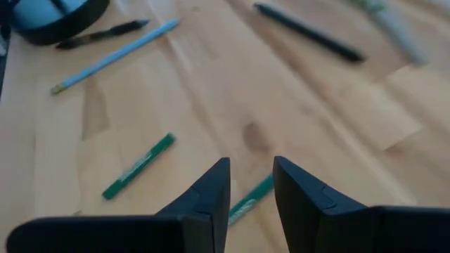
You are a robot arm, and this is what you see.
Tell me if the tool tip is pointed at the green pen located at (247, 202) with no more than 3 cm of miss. nope
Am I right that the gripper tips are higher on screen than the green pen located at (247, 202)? Yep.
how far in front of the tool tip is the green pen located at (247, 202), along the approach 3.6 cm.
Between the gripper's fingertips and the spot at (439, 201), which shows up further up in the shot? The gripper's fingertips.
